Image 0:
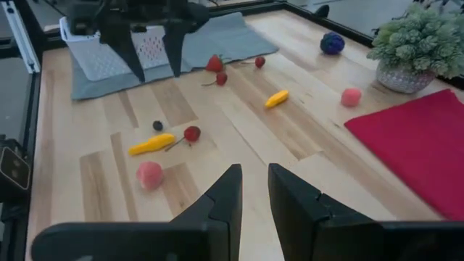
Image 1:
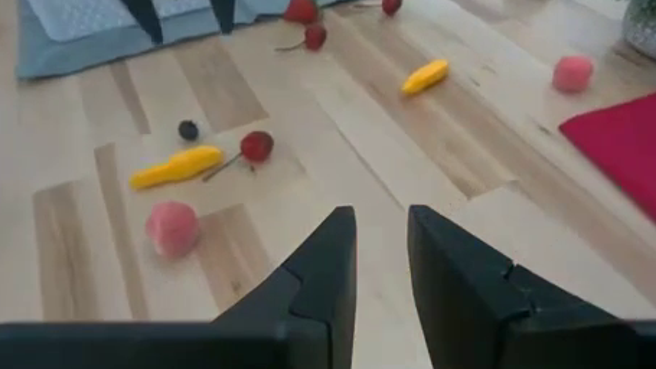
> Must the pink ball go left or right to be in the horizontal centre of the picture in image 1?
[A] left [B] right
B
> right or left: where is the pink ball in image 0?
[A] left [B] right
A
